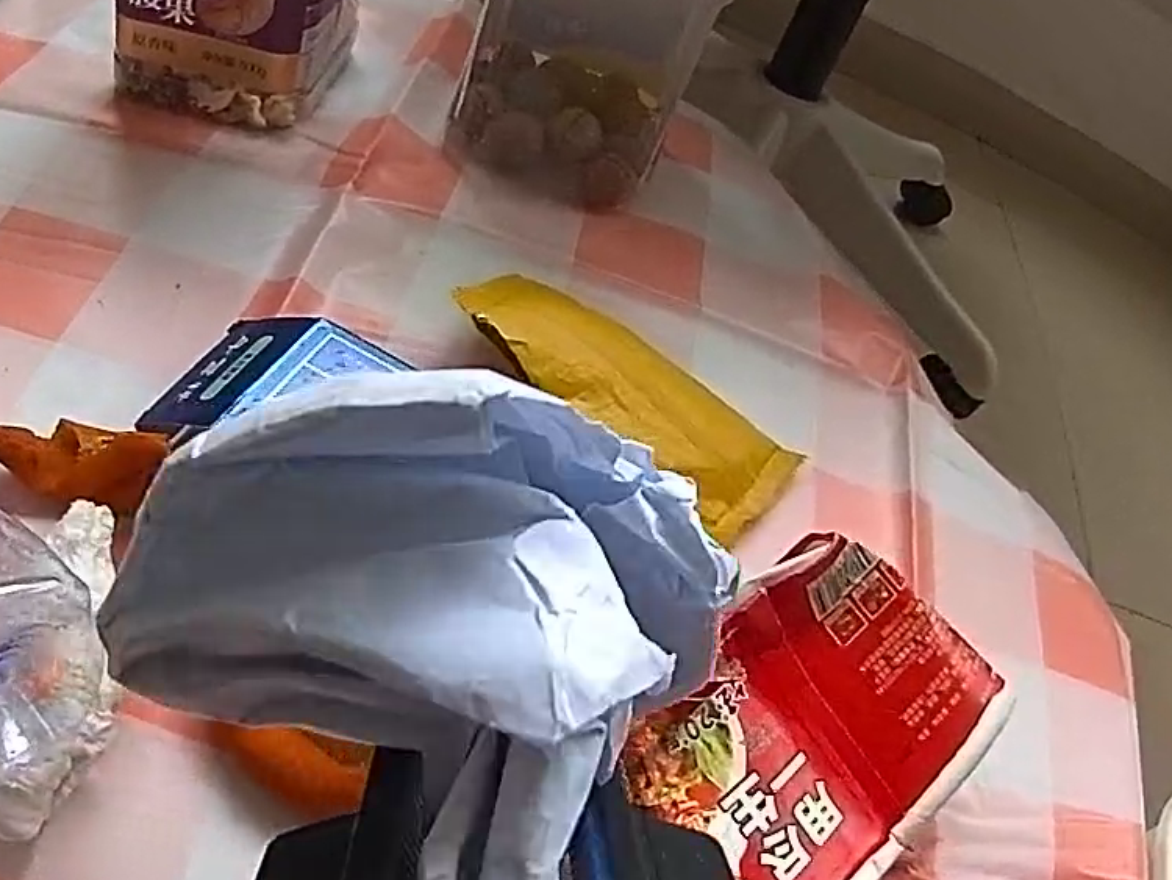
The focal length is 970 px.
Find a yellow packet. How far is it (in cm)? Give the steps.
Pixel: (561, 346)
Endpoints: (471, 286), (769, 506)
Span in pixels = √((769 - 471)² + (506 - 286)²) = 370 px
Actual span ≈ 13.2 cm
Distance = focal length · actual span / span in pixels = 970 · 13.2 / 370 = 34.6 cm
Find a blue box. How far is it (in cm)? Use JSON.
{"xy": [275, 354], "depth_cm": 27.8}
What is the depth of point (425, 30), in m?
0.456
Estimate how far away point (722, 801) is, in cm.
22.8
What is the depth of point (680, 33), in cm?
33.8
